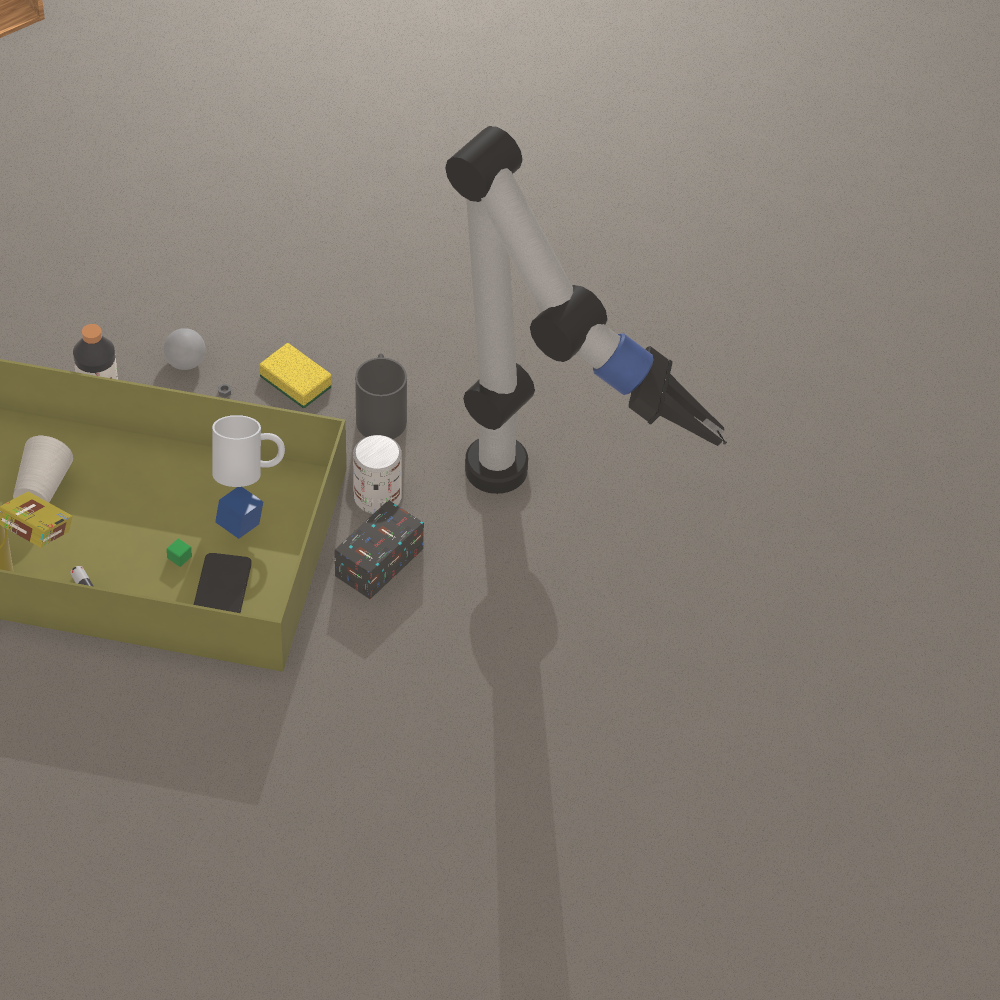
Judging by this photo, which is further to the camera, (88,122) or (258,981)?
(88,122)

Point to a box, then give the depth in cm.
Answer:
(379, 549), 463.8 cm

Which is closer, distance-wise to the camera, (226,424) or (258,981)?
(258,981)

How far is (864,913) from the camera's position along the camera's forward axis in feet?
14.215

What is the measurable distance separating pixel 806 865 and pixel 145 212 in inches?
64.35

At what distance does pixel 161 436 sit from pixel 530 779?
2.812 ft

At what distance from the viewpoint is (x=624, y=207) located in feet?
17.049

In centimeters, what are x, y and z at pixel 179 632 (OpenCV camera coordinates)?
(-47.3, 19.6, 454.9)

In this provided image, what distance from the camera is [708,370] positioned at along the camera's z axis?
4969 millimetres

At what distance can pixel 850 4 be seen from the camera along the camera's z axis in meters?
5.532

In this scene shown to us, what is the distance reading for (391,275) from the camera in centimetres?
508.4

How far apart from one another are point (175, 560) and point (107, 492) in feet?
0.594

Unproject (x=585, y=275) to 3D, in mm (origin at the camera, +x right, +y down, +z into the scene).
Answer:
(141, -371, 5095)

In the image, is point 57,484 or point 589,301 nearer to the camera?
point 589,301

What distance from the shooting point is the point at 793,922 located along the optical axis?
432.1cm

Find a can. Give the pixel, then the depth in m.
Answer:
(377,472), 4.681 m

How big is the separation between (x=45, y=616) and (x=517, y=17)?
154.2cm

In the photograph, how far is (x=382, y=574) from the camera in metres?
4.649

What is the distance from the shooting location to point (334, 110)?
209.73 inches
